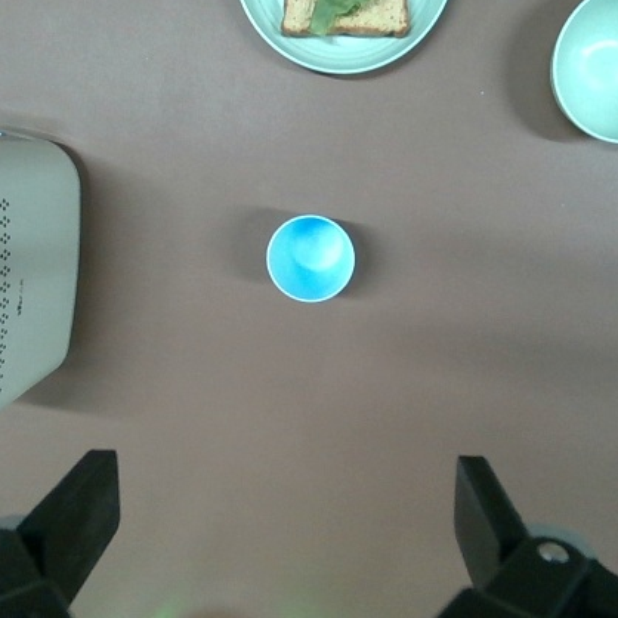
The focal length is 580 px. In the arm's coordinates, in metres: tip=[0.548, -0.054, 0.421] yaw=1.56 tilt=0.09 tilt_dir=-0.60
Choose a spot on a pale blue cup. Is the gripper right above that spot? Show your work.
Pale blue cup: at (311, 252)
Where the gripper would land: (334, 263)
Gap right in the picture: about -0.024 m
Gap up in the picture: about 0.012 m
Picture right, in the arm's axes = (cos(yaw), sin(yaw)) = (cos(1.56), sin(1.56)) = (0.011, 1.000)
Picture up, in the arm's axes = (-sin(yaw), cos(yaw)) = (-1.000, 0.011)
Move = gap right * picture right + gap up * picture up = -0.024 * (0.011, 1.000) + 0.012 * (-1.000, 0.011) = (-0.012, -0.024) m
Target = tip + move = (0.548, -0.054) + (-0.012, -0.024) = (0.536, -0.078) m
Length of the move = sqrt((-0.012)^2 + (-0.024)^2) = 0.027 m
Lined up (within 0.02 m)? 0.027 >= 0.02, so no
